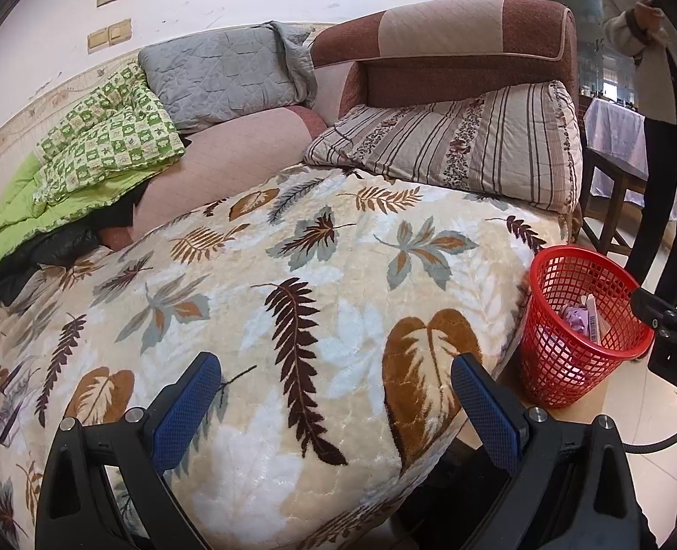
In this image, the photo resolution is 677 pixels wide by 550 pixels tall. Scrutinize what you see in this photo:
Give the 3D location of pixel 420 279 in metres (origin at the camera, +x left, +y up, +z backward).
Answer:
(-0.097, -0.005, -0.321)

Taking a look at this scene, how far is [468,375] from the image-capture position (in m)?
0.093

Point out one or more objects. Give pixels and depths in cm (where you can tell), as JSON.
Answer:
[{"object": "green checked blanket", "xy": [98, 136]}, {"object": "grey quilt", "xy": [220, 75], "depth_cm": 66.2}, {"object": "basket", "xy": [579, 336]}]

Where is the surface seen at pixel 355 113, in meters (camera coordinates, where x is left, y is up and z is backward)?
(-0.060, 0.545, -0.831)

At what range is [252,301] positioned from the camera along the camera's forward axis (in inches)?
13.01

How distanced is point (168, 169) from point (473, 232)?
72.5cm

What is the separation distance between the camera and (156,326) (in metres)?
0.303

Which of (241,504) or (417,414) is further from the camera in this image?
(417,414)

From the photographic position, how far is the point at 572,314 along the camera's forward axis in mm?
273

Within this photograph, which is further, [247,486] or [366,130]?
[366,130]

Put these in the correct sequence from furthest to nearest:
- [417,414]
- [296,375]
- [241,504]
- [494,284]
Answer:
1. [494,284]
2. [296,375]
3. [417,414]
4. [241,504]

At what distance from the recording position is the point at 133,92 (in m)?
0.535

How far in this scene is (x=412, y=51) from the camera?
60.5 cm

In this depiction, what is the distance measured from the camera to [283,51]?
0.745 metres

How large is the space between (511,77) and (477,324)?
648mm

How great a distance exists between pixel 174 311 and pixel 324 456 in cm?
26.9

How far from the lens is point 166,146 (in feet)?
1.825

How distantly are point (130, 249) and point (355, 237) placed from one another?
53.0cm
